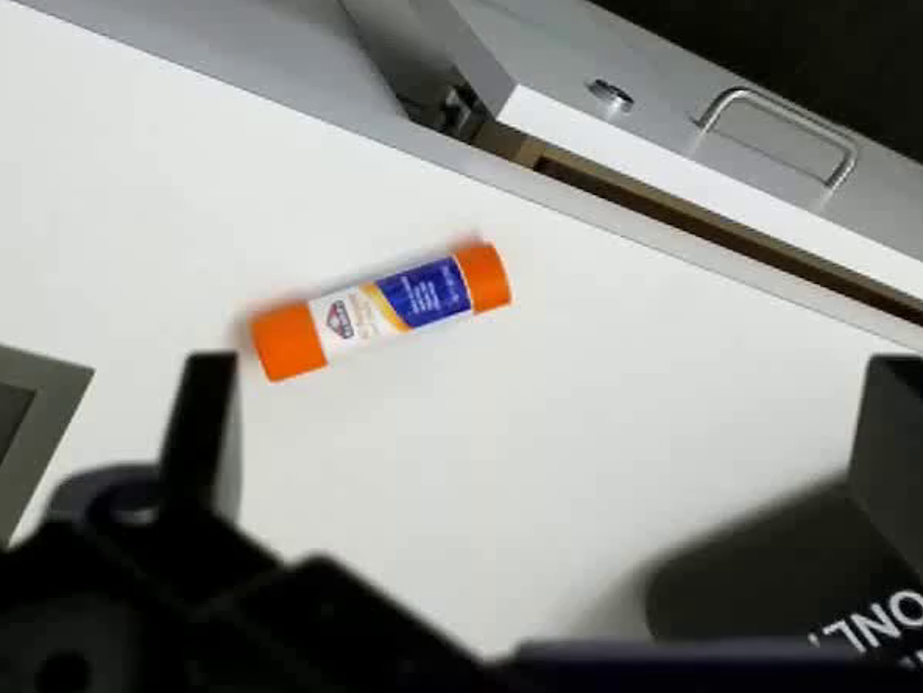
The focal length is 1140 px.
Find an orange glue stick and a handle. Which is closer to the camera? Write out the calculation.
Orange glue stick: at (325, 328), depth ≈ 46.5 cm
Handle: at (739, 94), depth ≈ 63.0 cm
Depths: 46.5 < 63.0
Closer: orange glue stick
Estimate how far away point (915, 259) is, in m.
0.609
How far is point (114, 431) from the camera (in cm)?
50.7
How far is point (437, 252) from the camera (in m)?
0.486
